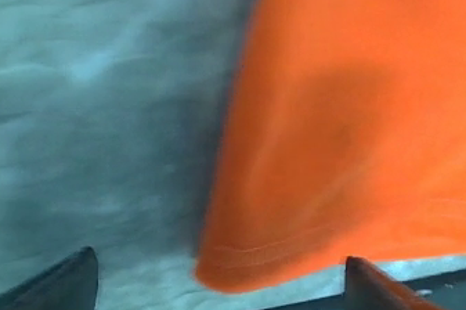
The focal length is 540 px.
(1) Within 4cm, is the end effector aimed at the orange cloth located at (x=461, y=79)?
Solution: No.
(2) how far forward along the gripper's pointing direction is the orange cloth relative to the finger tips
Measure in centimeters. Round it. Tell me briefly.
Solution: 5cm along the approach axis.
